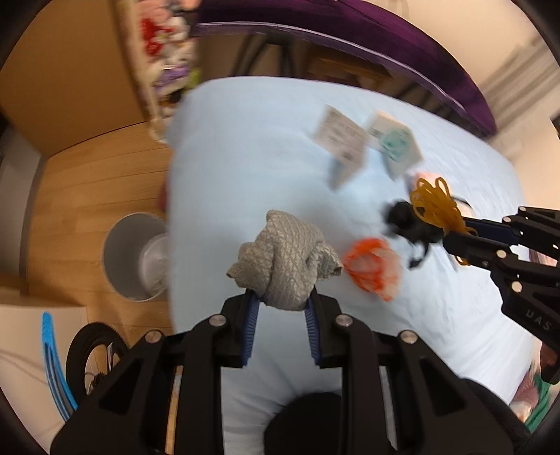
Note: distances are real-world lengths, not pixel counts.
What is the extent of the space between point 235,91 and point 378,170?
0.312 meters

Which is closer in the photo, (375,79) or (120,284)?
(120,284)

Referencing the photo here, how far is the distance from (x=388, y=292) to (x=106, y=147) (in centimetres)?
125.5

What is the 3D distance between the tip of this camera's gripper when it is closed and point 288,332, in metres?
0.170

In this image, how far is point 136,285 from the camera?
56.5 centimetres

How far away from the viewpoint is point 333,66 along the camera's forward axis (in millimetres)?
606

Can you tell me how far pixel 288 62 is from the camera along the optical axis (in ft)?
1.685

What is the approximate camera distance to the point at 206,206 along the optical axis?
0.932 feet

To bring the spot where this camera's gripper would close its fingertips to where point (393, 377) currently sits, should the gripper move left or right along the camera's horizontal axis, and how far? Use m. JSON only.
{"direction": "right", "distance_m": 0.040}

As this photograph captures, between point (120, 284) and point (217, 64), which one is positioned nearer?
point (120, 284)

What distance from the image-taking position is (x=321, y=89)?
39.6cm

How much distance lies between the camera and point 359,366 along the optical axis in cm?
5.1

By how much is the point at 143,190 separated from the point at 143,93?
0.399 m

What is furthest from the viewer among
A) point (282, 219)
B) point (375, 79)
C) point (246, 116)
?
point (375, 79)

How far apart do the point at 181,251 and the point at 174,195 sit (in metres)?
0.088

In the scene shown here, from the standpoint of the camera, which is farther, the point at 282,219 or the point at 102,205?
the point at 102,205

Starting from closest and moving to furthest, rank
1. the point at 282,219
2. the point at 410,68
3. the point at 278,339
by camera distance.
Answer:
1. the point at 282,219
2. the point at 278,339
3. the point at 410,68

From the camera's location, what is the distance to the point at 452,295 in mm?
322

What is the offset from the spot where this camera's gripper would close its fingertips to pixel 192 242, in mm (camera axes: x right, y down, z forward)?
(-118, -15, 140)

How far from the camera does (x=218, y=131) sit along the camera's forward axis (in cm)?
31.8

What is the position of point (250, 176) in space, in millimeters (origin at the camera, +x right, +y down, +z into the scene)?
(-45, -75, 306)

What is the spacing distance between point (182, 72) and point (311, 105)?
52.3 centimetres

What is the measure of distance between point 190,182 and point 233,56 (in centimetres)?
76.2

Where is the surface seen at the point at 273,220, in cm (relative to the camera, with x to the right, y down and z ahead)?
(-0.4, -0.3, 10.1)

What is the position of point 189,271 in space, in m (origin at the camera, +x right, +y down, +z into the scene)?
(-0.122, 0.059, 0.262)

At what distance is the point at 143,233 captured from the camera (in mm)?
580

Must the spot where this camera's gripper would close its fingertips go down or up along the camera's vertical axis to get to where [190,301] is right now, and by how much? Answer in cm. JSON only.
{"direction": "down", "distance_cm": 6.2}
